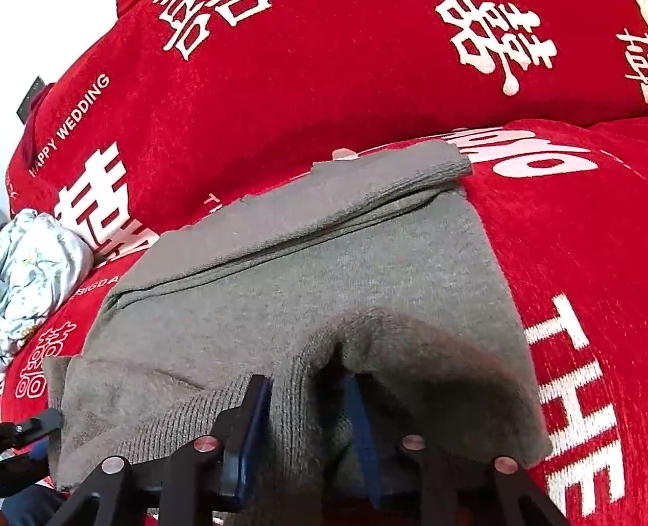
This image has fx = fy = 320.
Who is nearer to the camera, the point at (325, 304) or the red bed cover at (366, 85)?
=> The point at (325, 304)
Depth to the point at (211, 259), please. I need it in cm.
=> Approx. 26.3 centimeters
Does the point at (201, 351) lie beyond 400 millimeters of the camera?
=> No
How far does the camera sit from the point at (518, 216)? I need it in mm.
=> Approx. 185 millimeters
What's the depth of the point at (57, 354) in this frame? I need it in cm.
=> Approx. 36.7 centimeters
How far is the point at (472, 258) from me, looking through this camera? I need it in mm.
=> Approx. 157 millimeters
